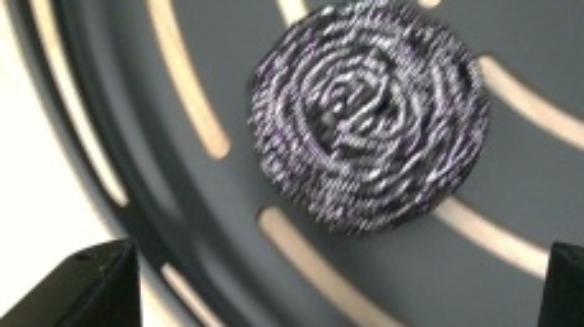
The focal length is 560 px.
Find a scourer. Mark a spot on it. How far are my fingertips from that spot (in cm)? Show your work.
Where the fingertips would meet: at (328, 262), depth ≈ 11.2 cm
Scourer: at (368, 116), depth ≈ 13.5 cm
Forward = object depth − fingertip depth = 13.5 − 11.2 = 2.3 cm
Right of the fingertips ≈ 1.2 cm
Down from the fingertips ≈ -3.4 cm
Total distance = √(forward² + right² + down²) = √(2.3² + 1.2² + (-3.4)²) = 4.3 cm
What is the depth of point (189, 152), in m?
0.174
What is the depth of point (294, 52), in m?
0.139
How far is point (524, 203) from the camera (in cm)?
16.6
